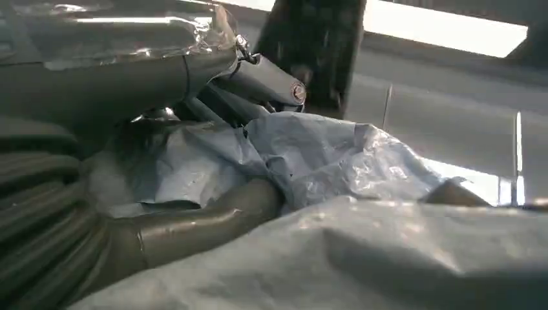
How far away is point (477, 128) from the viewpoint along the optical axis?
213.6 centimetres

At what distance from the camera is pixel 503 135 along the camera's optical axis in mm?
2118

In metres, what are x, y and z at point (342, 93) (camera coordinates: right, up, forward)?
(0.089, 0.081, 0.360)

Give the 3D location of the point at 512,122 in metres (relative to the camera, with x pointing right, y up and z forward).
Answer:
(1.834, 0.262, 2.124)

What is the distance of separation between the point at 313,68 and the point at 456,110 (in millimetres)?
2276

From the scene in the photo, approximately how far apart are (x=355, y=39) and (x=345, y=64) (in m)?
0.041

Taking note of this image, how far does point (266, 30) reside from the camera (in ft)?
1.274

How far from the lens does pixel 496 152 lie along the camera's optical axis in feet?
6.887

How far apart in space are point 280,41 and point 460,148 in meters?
2.234

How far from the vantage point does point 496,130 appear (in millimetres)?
2128

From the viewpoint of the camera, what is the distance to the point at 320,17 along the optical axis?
1.255ft

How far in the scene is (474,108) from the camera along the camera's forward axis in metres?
2.159

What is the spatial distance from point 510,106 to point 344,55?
7.926 ft

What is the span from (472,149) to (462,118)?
0.251 m

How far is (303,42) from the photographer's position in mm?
380

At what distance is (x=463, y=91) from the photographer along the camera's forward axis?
7.067ft

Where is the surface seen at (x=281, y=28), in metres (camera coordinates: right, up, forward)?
(0.011, 0.177, 0.387)
